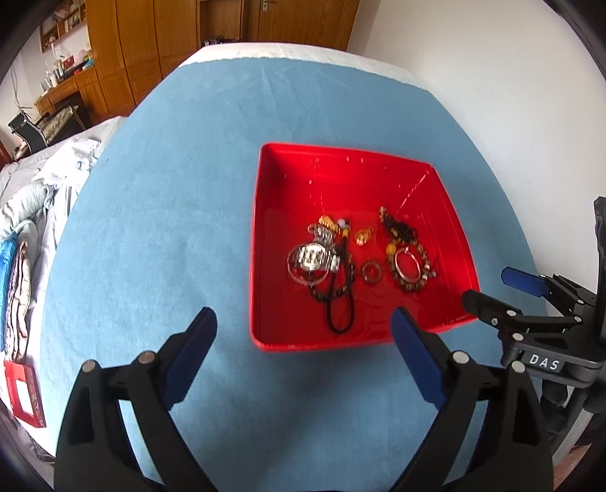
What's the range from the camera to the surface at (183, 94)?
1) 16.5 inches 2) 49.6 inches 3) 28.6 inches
1)

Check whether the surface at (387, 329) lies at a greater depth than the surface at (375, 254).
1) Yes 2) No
2)

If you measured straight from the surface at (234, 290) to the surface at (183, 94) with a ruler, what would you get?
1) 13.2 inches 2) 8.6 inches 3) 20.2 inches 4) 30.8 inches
3)

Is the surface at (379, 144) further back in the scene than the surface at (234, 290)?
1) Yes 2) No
1)

